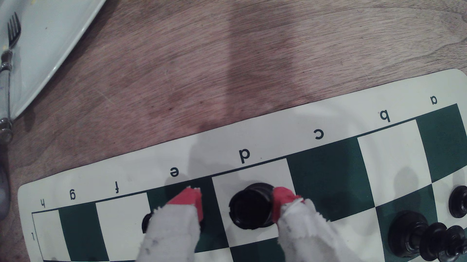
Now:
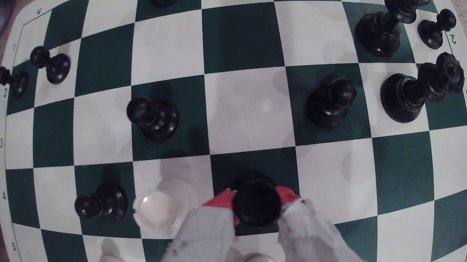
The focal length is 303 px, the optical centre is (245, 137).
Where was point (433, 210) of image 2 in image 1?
out of view
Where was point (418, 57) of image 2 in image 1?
hidden
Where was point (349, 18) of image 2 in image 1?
[381, 226]
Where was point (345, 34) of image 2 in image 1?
[376, 247]
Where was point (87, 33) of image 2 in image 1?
[114, 258]
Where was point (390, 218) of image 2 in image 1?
out of view
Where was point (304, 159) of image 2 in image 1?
out of view
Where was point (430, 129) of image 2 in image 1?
out of view
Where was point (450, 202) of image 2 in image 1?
out of view
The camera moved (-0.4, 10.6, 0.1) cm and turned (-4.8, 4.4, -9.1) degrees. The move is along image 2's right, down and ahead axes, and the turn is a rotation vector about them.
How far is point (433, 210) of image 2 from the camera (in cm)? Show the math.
In image 1: out of view, so can't triangulate
Estimated depth ≈ 12.3 cm
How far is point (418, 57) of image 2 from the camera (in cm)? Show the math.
In image 1: hidden, so can't triangulate
Estimated depth ≈ 13.4 cm
